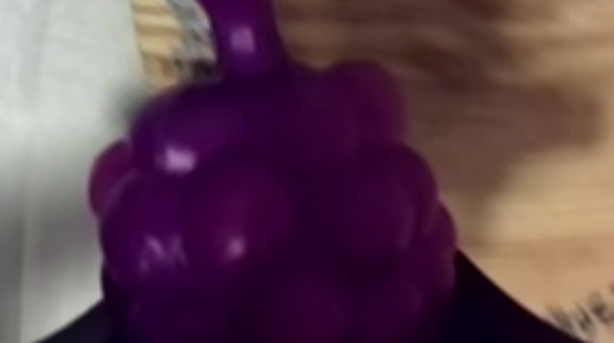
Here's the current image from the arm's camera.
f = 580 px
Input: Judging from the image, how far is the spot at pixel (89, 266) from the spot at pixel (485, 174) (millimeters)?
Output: Around 147 mm.
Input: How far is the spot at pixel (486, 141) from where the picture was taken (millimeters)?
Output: It's 180 mm away.
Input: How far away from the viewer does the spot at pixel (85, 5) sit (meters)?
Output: About 0.167 m from the camera.
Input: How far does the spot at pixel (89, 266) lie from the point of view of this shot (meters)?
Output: Estimated at 0.207 m.
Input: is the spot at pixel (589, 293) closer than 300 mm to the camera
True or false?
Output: True.
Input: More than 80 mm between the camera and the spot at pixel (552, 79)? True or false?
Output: True.
